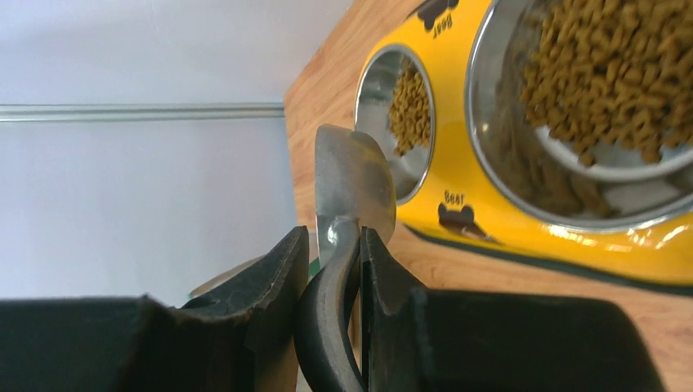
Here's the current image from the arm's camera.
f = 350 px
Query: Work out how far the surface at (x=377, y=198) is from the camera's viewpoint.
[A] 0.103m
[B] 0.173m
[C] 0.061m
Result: [B] 0.173m
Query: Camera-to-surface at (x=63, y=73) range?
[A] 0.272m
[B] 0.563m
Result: [B] 0.563m
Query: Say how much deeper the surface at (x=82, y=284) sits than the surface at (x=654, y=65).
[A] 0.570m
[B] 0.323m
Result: [A] 0.570m
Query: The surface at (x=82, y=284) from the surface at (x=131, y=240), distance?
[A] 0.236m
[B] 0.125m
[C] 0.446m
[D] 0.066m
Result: [B] 0.125m
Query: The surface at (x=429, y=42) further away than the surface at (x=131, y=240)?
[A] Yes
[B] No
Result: [B] No
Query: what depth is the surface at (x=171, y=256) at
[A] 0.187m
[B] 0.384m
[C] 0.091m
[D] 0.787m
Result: [D] 0.787m
